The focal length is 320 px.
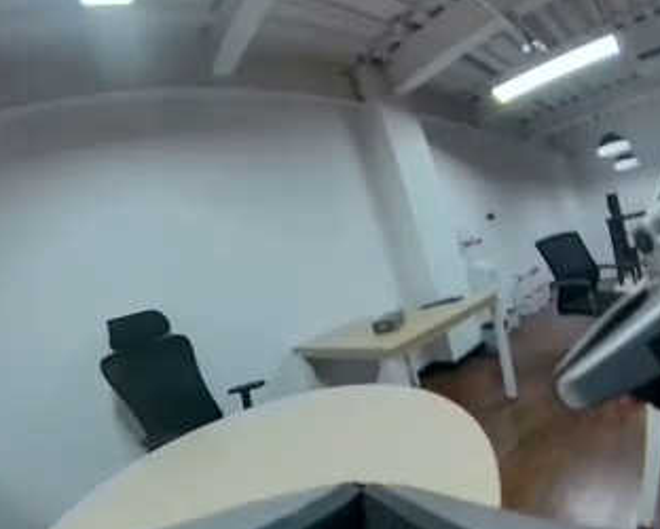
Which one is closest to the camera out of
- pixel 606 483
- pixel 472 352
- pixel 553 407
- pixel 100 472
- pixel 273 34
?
pixel 606 483

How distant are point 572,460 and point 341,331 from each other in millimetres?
1426

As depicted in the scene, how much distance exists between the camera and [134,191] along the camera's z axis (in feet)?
5.073

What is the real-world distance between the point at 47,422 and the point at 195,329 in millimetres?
836

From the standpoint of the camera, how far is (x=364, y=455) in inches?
19.59

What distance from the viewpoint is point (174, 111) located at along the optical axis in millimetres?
1771

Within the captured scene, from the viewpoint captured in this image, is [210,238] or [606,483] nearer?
[606,483]

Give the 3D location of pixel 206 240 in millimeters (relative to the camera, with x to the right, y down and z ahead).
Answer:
(-673, -146, 1717)

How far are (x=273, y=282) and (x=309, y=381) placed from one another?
65.0 centimetres

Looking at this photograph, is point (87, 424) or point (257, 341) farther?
point (257, 341)

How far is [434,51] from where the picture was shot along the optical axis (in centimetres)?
227.0

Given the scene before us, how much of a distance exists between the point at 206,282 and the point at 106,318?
53.1 centimetres

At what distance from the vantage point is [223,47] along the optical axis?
5.608ft

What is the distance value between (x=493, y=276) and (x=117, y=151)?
3233mm

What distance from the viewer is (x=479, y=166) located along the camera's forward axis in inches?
140.42

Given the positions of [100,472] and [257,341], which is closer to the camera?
[100,472]

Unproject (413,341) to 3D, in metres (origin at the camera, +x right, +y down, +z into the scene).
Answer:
(0.356, 0.321, 1.298)

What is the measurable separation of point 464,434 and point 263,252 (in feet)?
5.256

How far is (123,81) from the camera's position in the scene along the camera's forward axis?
1625 millimetres

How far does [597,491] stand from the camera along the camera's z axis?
0.807 m

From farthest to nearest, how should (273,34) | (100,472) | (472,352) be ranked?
(472,352) → (273,34) → (100,472)

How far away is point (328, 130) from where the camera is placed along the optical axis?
7.968 feet

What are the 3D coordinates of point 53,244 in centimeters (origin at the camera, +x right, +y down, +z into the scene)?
(-127.7, -14.8, 125.3)
